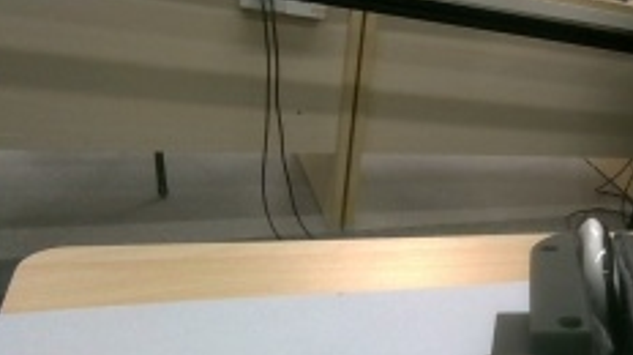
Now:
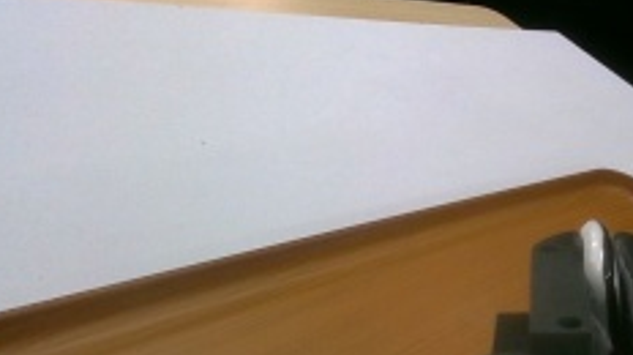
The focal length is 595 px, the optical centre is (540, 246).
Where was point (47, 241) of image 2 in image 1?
out of view
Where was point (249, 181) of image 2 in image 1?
out of view
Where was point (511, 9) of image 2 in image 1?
out of view
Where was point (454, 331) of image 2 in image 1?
out of view
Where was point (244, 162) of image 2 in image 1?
out of view
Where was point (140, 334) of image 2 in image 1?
out of view
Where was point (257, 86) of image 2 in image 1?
out of view
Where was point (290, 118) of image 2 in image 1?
out of view
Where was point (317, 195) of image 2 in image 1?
out of view
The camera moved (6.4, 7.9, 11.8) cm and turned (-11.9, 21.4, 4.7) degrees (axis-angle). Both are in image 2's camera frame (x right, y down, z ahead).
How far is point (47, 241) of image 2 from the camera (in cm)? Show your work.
Match in image 1: out of view, so can't triangulate
Depth by eye ≈ 20.8 cm
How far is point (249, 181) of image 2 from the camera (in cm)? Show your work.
Match in image 1: out of view, so can't triangulate
Depth by eye ≈ 27.5 cm
